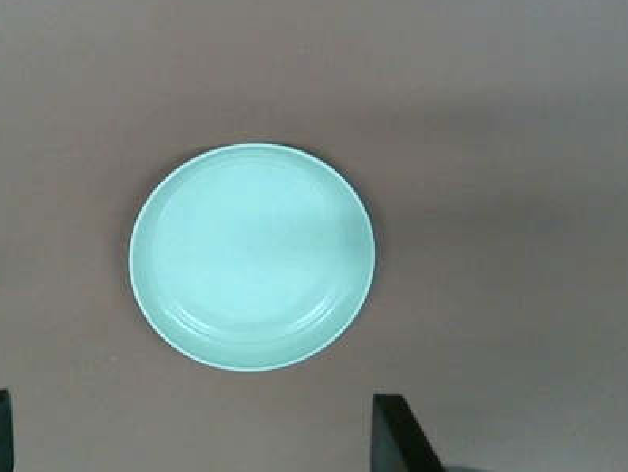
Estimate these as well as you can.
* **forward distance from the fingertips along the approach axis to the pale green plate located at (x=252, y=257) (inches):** 13.8
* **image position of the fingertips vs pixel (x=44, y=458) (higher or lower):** higher
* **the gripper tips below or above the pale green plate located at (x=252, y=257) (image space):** below
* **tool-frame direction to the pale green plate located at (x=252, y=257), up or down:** down
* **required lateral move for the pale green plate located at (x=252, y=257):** right
